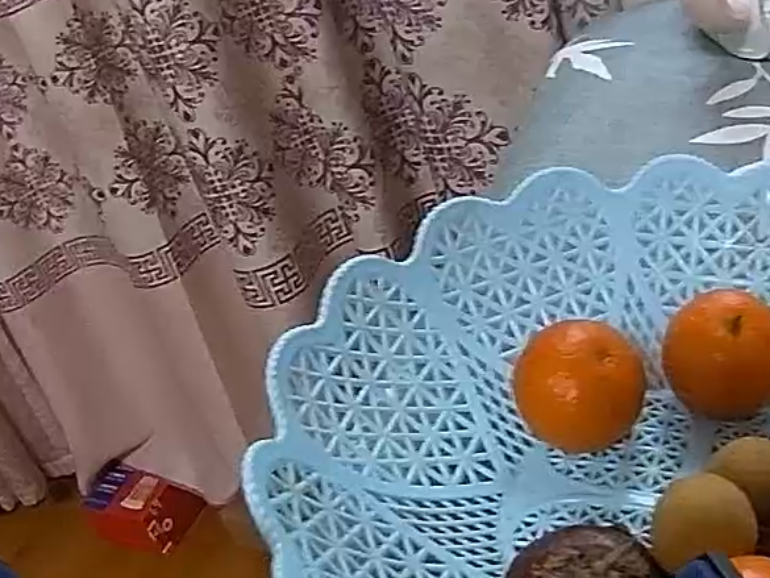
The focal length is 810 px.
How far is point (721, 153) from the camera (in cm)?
33.8
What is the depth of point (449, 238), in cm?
25.8
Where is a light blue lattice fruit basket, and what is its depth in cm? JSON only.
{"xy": [396, 486], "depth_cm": 21.7}
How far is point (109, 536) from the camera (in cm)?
136.8
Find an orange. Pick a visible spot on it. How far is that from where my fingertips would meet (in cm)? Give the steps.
Where the fingertips would meet: pixel (339, 548), depth: about 13.1 cm
Orange: pixel (579, 379), depth: about 21.6 cm
Forward = object depth - fingertip depth = 21.6 - 13.1 = 8.5 cm
Right of the fingertips: about 6.6 cm
Down from the fingertips: about -2.3 cm
Distance = sqrt(forward^2 + right^2 + down^2) = sqrt(8.5^2 + 6.6^2 + (-2.3)^2) = 11.0 cm
